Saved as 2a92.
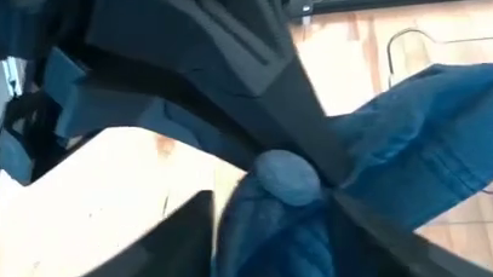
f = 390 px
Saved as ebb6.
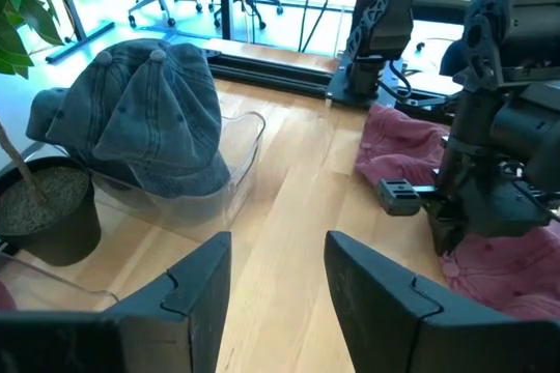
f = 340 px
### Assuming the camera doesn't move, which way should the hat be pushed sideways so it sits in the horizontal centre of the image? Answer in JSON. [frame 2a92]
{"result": "left"}

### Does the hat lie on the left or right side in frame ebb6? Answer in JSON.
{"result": "left"}

